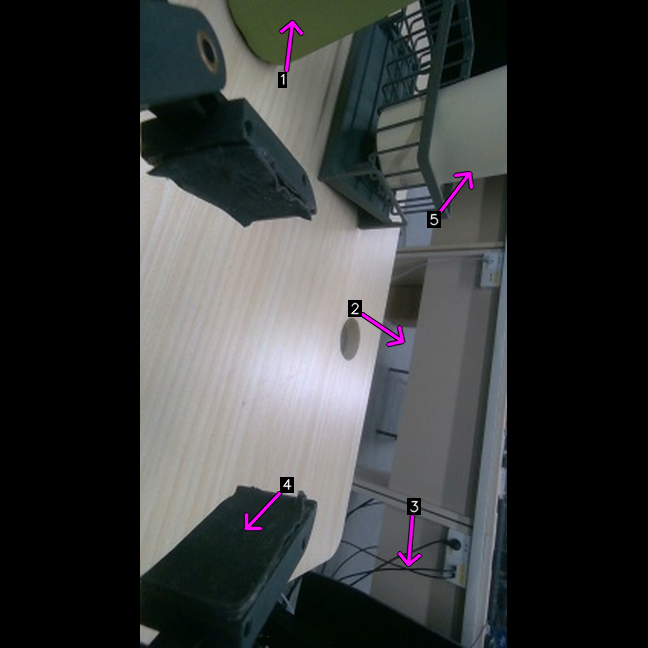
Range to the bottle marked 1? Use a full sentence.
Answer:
The range from the camera to the bottle marked 1 is 0.2 m.
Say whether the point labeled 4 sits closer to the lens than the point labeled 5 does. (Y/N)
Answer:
Y
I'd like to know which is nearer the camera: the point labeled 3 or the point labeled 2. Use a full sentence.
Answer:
Of the point labeled 3 and the point labeled 2, the camera is closer to the point labeled 3.
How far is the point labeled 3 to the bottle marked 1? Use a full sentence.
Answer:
From the point labeled 3 to the bottle marked 1 it is 1.7 m.
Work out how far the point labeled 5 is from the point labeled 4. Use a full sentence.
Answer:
The real-world distance between the point labeled 5 and the point labeled 4 is approximately 0.3 m.
